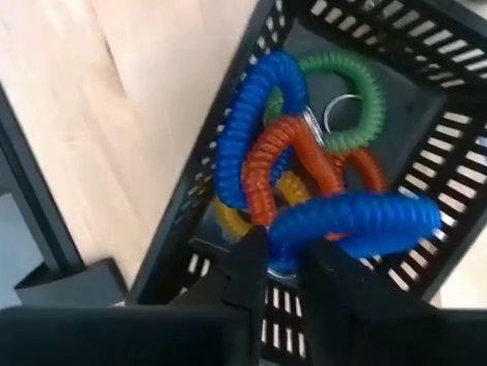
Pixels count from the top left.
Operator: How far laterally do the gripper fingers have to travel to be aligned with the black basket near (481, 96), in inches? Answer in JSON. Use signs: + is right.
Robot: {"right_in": 3.3}
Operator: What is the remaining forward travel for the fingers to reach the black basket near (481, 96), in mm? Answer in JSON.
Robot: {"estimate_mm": 49}
